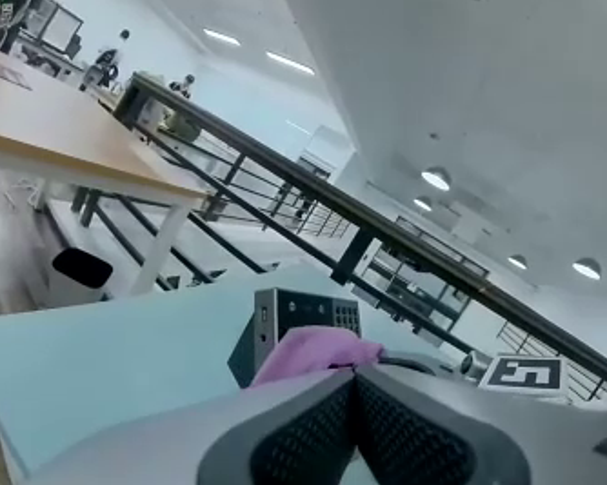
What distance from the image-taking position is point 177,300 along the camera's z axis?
35.4 centimetres

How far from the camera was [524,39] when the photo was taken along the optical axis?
1675 mm

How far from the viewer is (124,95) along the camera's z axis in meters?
1.353

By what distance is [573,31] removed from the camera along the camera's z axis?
1.265 m

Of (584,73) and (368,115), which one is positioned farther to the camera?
(368,115)

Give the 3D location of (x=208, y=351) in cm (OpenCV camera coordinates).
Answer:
(-10.9, 12.1, 29.9)

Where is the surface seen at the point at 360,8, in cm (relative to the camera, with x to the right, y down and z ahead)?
(47.3, -235.2, 215.6)

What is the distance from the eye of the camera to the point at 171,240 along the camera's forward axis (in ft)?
3.362

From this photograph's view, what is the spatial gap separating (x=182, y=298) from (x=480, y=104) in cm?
387.4

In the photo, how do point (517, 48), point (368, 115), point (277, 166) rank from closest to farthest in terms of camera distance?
point (277, 166)
point (517, 48)
point (368, 115)

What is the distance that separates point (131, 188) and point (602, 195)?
16.552 ft

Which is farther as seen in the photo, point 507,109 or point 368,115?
point 368,115

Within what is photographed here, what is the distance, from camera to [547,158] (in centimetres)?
273.8

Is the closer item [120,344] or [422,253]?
[120,344]

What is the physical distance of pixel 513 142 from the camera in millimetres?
2962

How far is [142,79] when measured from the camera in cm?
131.1

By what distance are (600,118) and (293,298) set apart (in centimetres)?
377.7

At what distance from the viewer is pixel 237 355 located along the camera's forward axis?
291mm

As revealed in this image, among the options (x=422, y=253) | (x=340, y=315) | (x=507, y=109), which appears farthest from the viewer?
(x=507, y=109)

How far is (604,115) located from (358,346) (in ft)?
12.213

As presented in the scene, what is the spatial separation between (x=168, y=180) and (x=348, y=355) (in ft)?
2.770

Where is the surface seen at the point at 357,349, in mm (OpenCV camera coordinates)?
(48, 102, 246)

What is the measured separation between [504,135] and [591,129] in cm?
118.1
